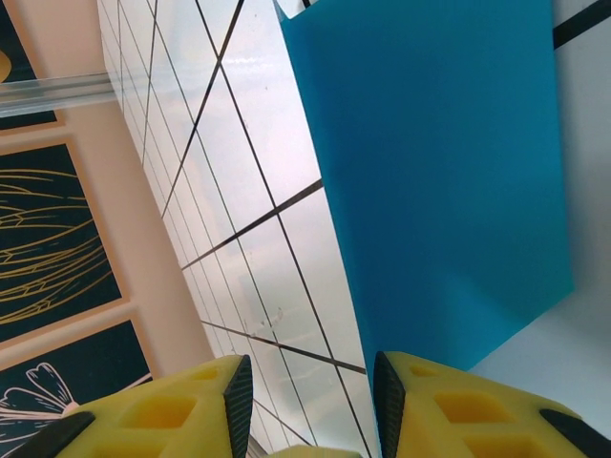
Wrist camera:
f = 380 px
Query: Guess how far the surface at 19,438 is from the lens.
Result: approx. 594 millimeters
Query: From where the camera stands, is the surface at 82,351 or the surface at 522,65 closer?
Result: the surface at 522,65
Query: How far does the surface at 82,351 sit from the surface at 522,65?
Result: approx. 749 millimeters
Query: Say the depth of the surface at 170,304.
Result: approx. 704 millimeters
Query: What distance separates the surface at 251,77 from the surface at 75,114?
Result: approx. 659 millimeters
Query: Estimate the real-world distance between the surface at 570,36 and the surface at 170,304.
Result: approx. 720 millimeters
